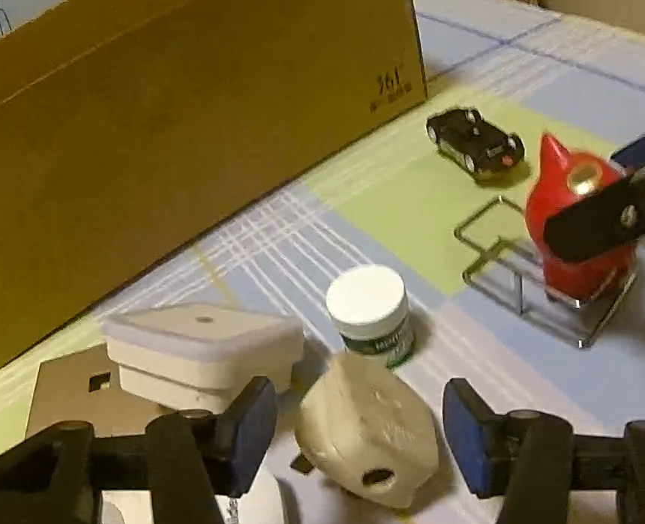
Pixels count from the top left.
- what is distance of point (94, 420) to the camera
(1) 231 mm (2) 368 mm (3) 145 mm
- (1) 231 mm
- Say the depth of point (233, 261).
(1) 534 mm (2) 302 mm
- (2) 302 mm
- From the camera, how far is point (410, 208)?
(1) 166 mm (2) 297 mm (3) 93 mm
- (2) 297 mm
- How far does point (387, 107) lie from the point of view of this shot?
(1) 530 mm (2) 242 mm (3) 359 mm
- (3) 359 mm
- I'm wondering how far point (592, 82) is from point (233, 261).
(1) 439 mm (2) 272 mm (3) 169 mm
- (2) 272 mm
